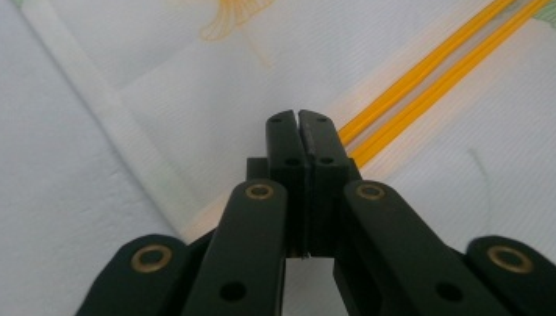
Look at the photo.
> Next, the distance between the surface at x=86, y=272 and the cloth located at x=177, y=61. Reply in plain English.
It's about 8.2 centimetres.
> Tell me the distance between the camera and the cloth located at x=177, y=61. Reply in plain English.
The camera is 13.0 centimetres from the cloth located at x=177, y=61.
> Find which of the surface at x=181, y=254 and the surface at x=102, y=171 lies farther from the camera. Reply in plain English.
The surface at x=102, y=171 lies farther out.
